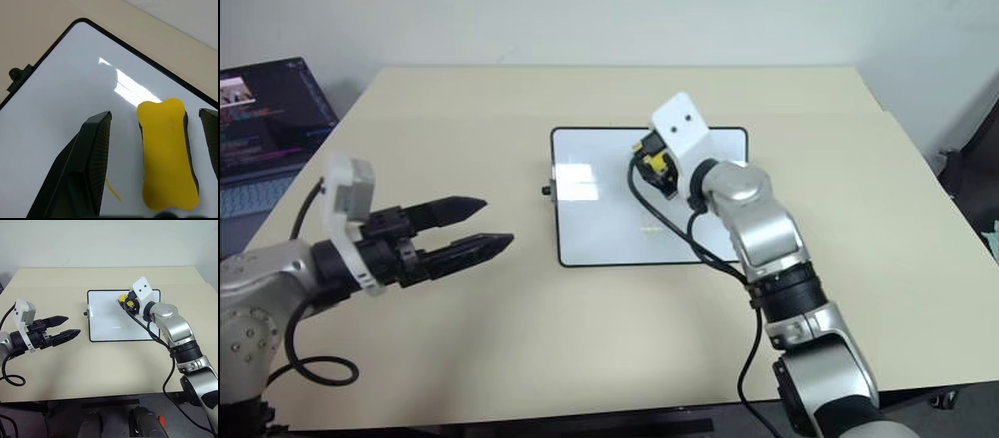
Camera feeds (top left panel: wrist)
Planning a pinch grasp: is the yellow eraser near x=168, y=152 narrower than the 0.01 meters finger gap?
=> No.
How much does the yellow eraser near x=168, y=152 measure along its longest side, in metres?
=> About 0.072 meters.
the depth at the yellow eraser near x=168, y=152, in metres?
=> About 0.132 meters.
